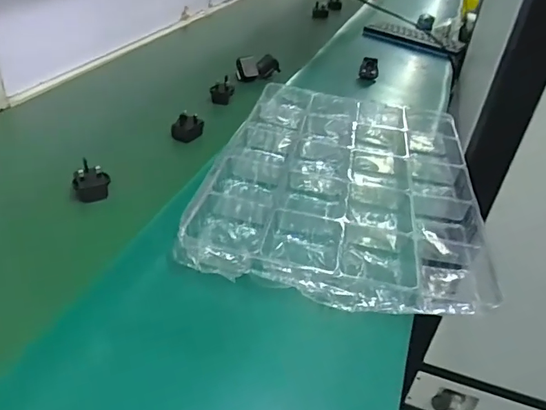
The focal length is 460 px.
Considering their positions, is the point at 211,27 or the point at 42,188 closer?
the point at 42,188

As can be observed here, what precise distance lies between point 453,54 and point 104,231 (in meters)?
1.057

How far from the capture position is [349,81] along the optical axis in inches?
44.24

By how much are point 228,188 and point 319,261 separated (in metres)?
0.190

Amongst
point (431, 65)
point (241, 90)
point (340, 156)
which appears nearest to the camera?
point (340, 156)

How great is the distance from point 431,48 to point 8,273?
1.118 m

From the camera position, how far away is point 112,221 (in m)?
0.810

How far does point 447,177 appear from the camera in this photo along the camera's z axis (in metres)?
0.771

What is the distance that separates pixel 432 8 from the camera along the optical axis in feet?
6.674

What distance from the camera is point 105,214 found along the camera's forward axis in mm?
810

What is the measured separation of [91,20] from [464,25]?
112.9 cm

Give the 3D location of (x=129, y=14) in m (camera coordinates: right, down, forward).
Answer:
(-0.358, -0.473, 1.155)

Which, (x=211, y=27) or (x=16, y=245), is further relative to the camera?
(x=211, y=27)

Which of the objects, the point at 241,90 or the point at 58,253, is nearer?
the point at 58,253

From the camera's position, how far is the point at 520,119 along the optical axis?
71.5 centimetres

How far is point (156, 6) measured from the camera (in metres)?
1.244

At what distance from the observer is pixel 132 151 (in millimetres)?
839

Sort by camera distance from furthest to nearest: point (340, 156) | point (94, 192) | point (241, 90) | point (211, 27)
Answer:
point (211, 27) → point (241, 90) → point (340, 156) → point (94, 192)

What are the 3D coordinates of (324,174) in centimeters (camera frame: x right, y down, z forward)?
(8.2, -4.9, 74.2)

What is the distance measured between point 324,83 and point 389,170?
375 millimetres

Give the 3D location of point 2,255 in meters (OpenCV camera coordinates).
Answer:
(-0.438, 0.081, 0.750)

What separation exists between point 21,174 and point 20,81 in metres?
0.184

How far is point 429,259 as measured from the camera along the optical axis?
1.966ft
